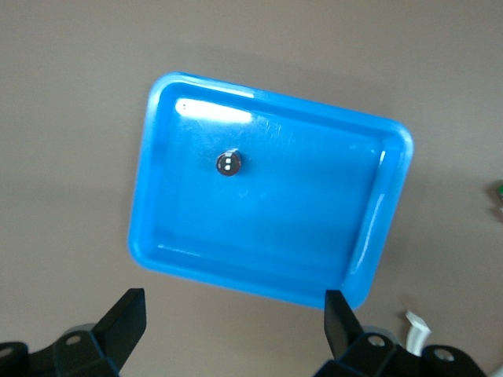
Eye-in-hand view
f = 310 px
the blue tray how wide
Answer in cm. No need to be exact. Reply in plain English.
Around 33 cm across.
Could you estimate how far the blue tray is from the camera, in cm? No need to be exact. Reply in plain English.
I'd estimate 43 cm.
